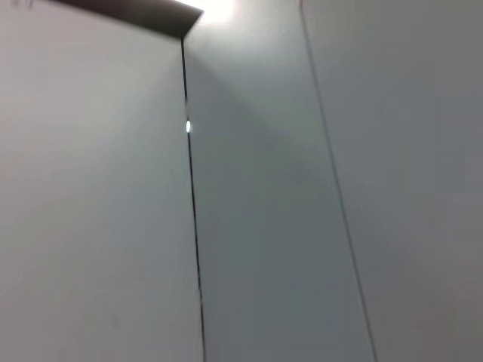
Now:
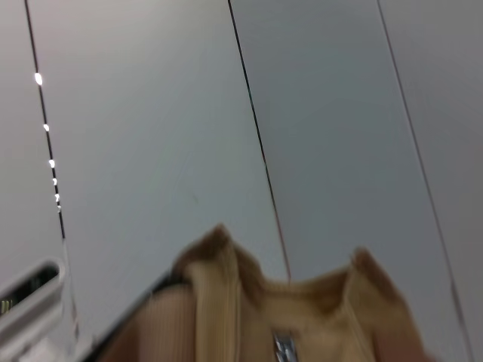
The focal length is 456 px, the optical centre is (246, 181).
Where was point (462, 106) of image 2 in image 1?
[410, 276]
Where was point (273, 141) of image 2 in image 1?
[212, 279]
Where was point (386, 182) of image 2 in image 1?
[327, 345]
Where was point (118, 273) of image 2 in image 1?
out of view
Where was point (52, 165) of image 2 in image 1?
out of view
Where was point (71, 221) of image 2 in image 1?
out of view
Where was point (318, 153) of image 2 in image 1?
[257, 300]
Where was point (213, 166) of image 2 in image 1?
[142, 297]
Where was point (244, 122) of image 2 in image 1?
[184, 254]
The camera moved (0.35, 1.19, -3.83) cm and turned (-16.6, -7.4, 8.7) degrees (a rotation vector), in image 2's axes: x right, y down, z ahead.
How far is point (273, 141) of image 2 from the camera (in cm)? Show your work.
In image 1: (212, 279)
Lens distortion: small
With the camera's turn undone = (212, 279) rotated by (16.6, 7.4, -8.7) degrees = (276, 145)
Parallax in y = 145 - 141 = 4 px, too small to triangulate
Estimated depth ≈ 92.1 cm
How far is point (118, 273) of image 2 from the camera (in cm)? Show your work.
In image 1: out of view, so can't triangulate
Estimated depth ≈ 81.4 cm
